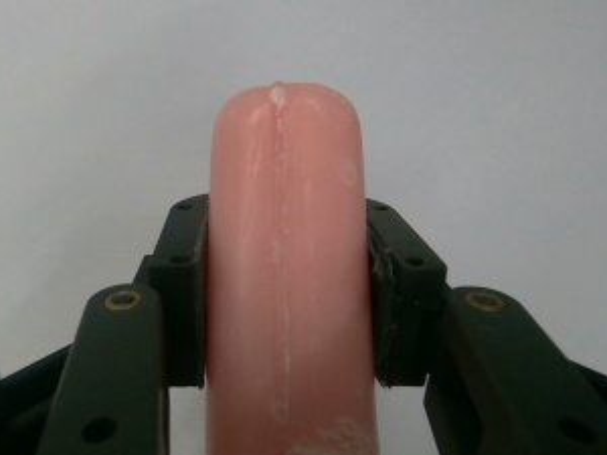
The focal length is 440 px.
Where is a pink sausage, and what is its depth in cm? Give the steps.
Pixel: (288, 251)
Endpoints: (209, 284), (367, 284)
Apparent size = 367 - 209 = 158 px
Real size ≈ 2.9 cm
Distance from the camera = focal length · real size / apparent size = 440 · 2.9 / 158 = 8.1 cm
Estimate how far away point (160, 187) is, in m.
0.17
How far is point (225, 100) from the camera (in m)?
0.18
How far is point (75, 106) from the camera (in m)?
0.18
